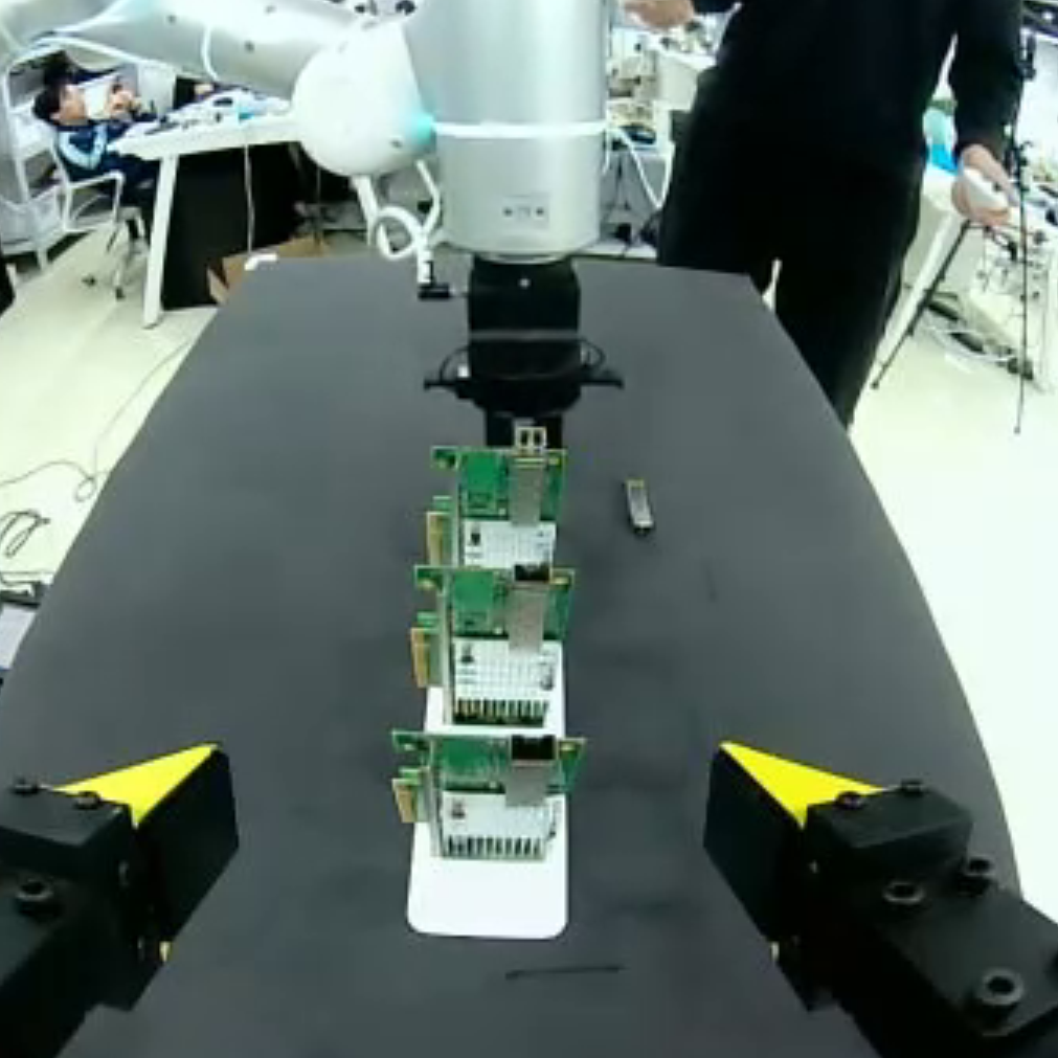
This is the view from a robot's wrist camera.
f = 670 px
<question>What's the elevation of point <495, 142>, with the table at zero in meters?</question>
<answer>0.266</answer>
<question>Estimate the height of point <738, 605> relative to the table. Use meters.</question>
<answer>0.000</answer>
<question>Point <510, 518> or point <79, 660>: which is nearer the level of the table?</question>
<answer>point <79, 660></answer>
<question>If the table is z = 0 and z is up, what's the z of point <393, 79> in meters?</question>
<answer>0.299</answer>
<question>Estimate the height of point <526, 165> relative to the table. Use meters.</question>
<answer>0.254</answer>
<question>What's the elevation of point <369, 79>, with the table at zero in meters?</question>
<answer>0.300</answer>
